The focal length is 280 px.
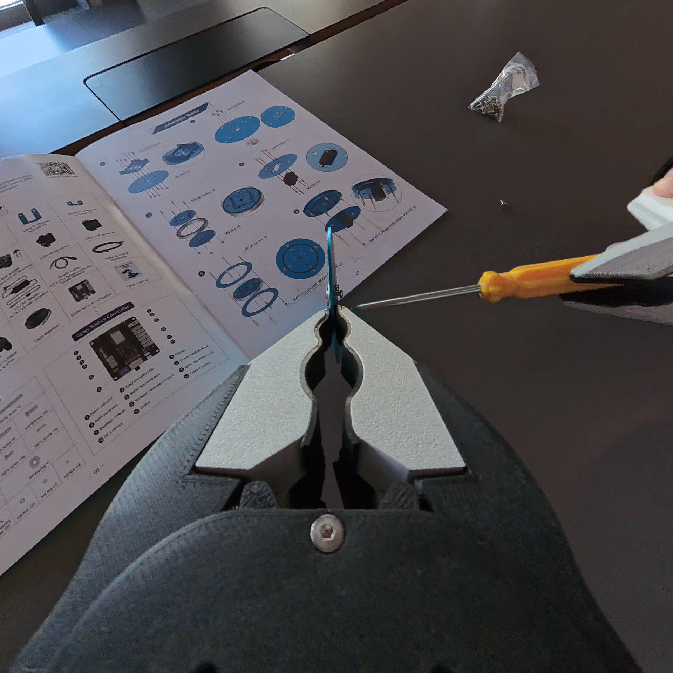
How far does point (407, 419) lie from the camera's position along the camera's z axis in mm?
76

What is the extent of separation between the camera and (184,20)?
36.8 centimetres

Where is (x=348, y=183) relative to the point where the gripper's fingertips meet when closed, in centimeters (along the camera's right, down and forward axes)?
(1.2, -12.8, 10.9)

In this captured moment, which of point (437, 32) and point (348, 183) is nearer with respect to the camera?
point (348, 183)

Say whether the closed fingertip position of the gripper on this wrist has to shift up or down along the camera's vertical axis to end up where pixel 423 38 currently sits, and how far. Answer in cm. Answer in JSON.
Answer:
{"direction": "up", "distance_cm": 36.2}

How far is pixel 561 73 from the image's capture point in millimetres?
329

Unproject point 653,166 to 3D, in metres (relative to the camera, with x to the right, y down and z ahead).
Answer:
(0.305, -0.164, 0.272)

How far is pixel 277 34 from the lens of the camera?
357mm

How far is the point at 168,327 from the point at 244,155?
18.8cm

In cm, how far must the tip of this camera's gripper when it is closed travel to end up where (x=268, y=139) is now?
23.5

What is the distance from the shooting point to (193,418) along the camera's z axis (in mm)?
77

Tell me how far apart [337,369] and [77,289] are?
0.628 ft

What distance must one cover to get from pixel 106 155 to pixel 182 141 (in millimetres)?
71

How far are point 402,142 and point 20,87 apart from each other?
422mm

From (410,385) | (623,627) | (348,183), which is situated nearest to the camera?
(410,385)

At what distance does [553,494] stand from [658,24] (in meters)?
0.613

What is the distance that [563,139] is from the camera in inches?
11.28

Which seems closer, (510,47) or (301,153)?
(301,153)

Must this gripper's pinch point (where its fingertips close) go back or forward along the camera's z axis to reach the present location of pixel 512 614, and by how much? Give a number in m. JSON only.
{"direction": "back", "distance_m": 0.112}

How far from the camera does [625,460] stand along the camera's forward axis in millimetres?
175

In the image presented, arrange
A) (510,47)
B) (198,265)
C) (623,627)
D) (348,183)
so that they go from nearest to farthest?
(623,627)
(198,265)
(348,183)
(510,47)

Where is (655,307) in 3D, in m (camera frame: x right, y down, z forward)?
(0.155, -0.014, 0.138)

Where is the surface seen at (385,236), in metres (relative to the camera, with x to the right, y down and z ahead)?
(0.041, -0.084, 0.239)

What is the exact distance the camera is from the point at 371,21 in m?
0.369

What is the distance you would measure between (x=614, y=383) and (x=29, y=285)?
0.412 meters

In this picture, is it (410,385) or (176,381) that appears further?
(176,381)

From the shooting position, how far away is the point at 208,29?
36.0 cm
